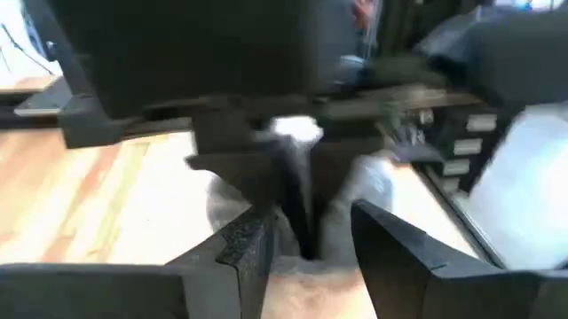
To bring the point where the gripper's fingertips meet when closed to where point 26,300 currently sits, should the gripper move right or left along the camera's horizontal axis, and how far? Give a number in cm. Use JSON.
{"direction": "left", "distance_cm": 4.3}

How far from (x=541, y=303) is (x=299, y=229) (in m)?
0.103

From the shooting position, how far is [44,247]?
212 mm

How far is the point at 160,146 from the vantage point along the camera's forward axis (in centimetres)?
31.7

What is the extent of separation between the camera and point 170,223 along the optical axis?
23.6 cm

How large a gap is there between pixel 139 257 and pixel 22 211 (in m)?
0.118

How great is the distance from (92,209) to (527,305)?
0.286 metres

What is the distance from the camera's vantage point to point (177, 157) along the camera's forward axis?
304mm

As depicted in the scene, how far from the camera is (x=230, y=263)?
2.36 inches

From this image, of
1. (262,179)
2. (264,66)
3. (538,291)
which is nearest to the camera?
(538,291)

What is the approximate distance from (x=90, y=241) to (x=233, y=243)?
0.681ft

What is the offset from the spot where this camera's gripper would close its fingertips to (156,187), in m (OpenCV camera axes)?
(-0.132, 0.005, 0.158)

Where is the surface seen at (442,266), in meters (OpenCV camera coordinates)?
(0.032, 0.022, 0.059)

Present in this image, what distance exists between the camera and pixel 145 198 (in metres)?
0.256

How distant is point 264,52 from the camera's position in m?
0.060

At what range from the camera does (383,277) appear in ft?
0.256

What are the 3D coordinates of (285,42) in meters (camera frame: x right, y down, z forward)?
(0.000, -0.024, 0.058)

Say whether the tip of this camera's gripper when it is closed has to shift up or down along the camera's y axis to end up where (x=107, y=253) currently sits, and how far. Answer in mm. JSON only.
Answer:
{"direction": "down", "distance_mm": 49}

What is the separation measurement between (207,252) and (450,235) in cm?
24.0

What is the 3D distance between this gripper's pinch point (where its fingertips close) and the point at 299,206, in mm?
19

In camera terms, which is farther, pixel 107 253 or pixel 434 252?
pixel 107 253

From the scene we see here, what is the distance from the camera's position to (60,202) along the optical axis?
0.810 feet

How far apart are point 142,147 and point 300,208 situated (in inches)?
9.86

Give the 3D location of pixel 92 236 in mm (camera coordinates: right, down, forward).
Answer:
(-152, 58, 223)

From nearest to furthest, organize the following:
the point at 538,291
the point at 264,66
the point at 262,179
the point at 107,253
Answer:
the point at 538,291 → the point at 264,66 → the point at 262,179 → the point at 107,253

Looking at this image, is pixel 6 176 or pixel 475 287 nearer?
pixel 475 287

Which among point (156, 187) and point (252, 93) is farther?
point (156, 187)
